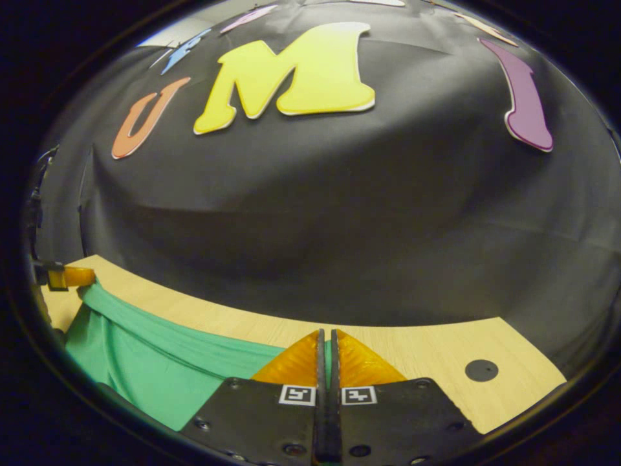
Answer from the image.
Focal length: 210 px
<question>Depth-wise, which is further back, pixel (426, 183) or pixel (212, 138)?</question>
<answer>pixel (212, 138)</answer>
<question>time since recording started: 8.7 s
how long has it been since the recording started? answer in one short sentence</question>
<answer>it's been 8.7 seconds since the recording started.</answer>
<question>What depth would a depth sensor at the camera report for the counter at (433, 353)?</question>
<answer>0.208m</answer>
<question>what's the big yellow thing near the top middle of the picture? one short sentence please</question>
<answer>it's a yellow letter m.</answer>
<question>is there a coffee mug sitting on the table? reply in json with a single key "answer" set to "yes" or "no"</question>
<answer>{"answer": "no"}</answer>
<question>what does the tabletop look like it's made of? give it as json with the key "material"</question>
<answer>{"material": "wood"}</answer>
